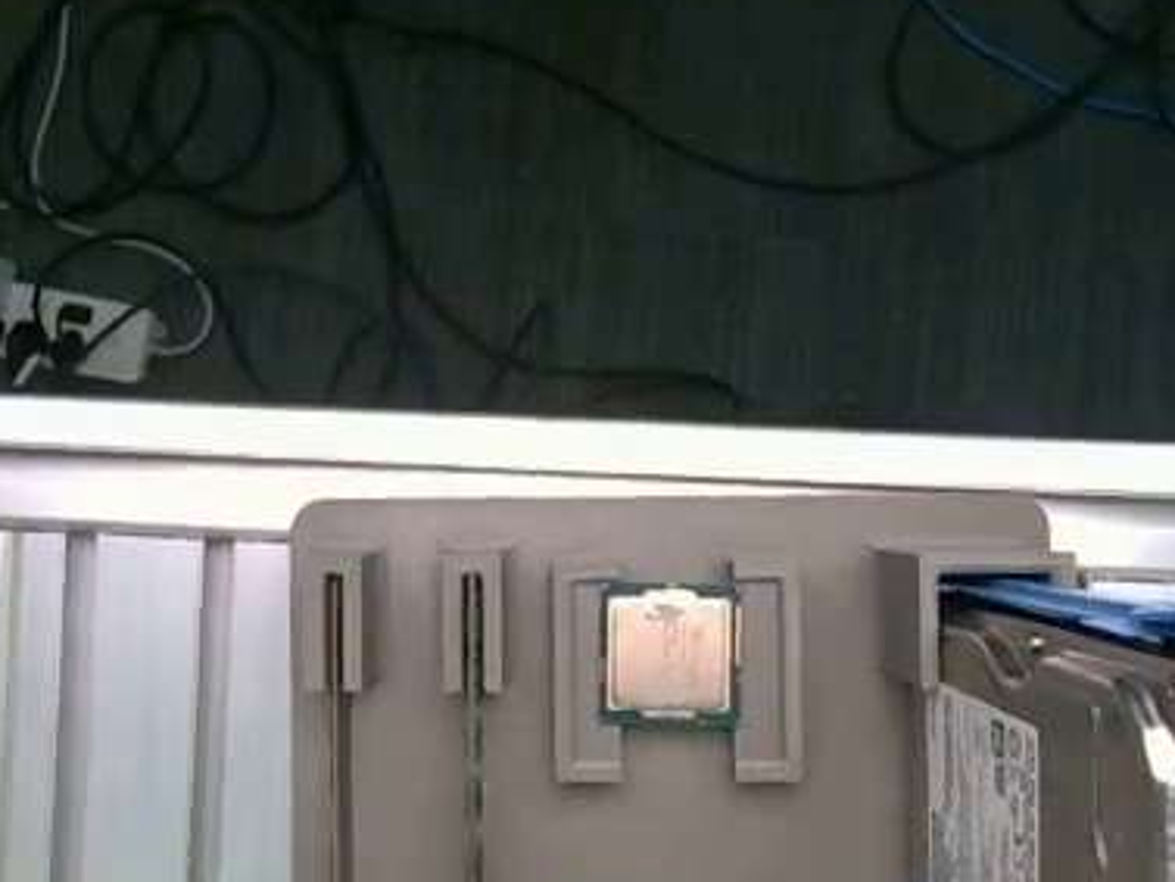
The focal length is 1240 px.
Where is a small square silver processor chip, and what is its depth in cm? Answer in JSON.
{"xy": [671, 631], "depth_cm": 32.2}
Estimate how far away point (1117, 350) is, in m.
1.125
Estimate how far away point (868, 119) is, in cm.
113.6
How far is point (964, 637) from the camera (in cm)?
28.1
